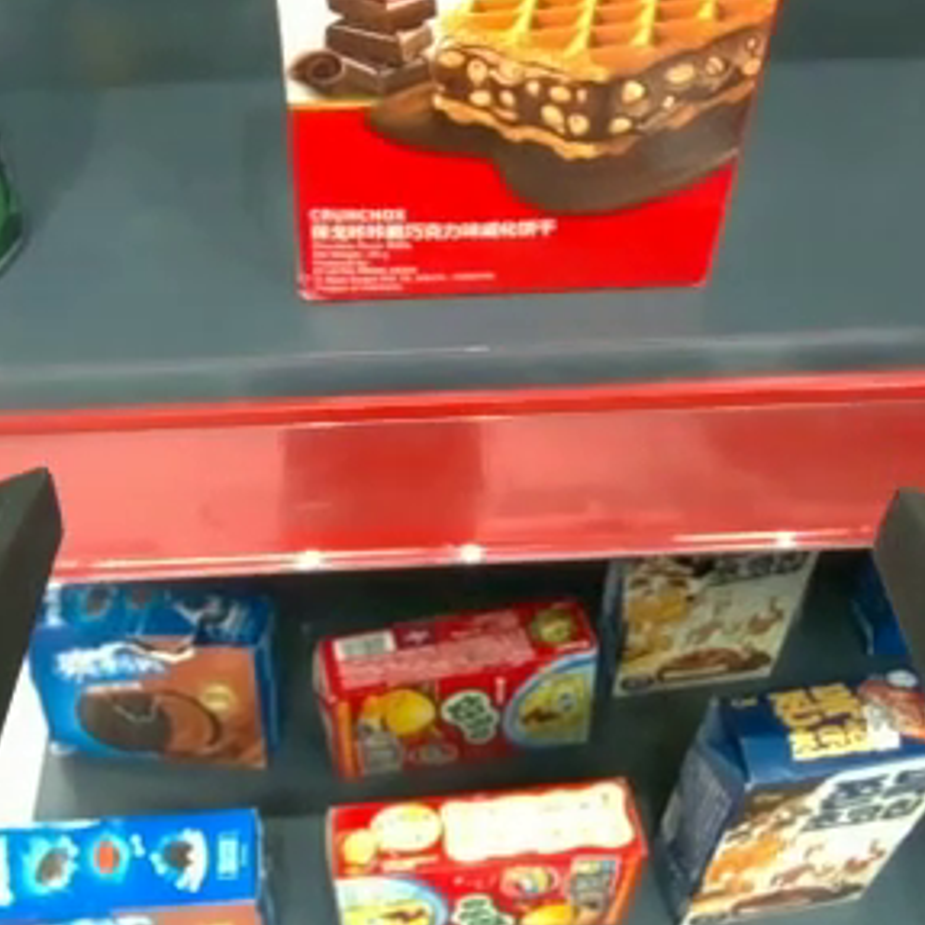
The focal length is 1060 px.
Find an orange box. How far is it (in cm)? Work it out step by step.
Location: (481, 865)
Opposite edges: (337, 880), (645, 850)
Size in pixels = √((645 - 337)² + (880 - 850)²) = 309 px
True size ≈ 14.0 cm
Distance = focal length × true size / size in pixels = 1060 × 14.0 / 309 = 48.0 cm
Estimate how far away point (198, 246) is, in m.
0.258
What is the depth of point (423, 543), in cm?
24.0
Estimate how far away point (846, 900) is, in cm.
52.9
